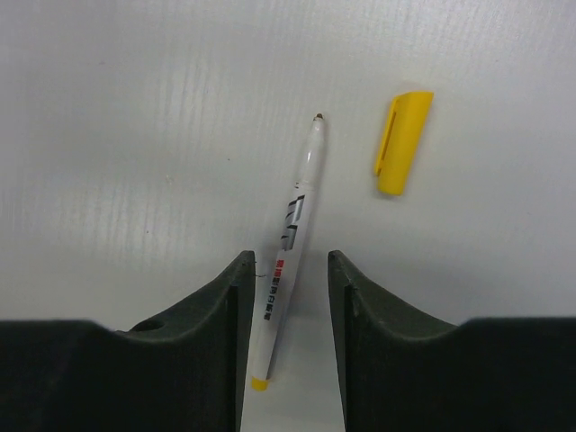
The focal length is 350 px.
1. Between the yellow cap located at <409, 108> and the image centre, which has the larger pixel x-coordinate, the object or the centre?
the object
2. If I put my fingers on the left side of the yellow cap located at <409, 108>, from the camera's view, are they between the yellow cap located at <409, 108> and the pen located at <301, 206>?
yes
